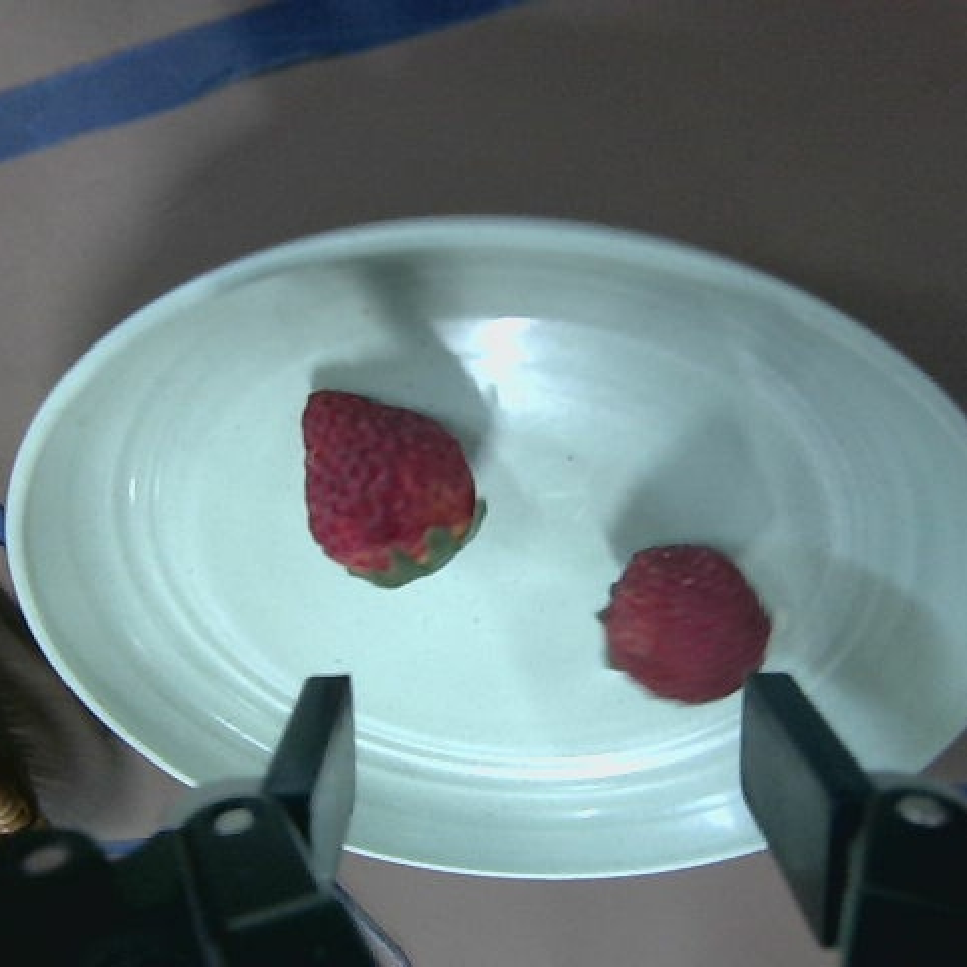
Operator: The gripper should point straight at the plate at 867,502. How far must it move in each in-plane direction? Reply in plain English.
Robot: Needs 5.9 cm right and 3.1 cm up to point at the plate at 867,502.
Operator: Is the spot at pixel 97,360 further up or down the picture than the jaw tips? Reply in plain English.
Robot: The spot at pixel 97,360 is further up in the picture.
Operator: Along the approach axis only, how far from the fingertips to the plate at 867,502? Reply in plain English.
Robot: The plate at 867,502 is 2.2 cm ahead.
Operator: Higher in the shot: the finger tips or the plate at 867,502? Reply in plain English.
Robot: The plate at 867,502 is higher in the shot.
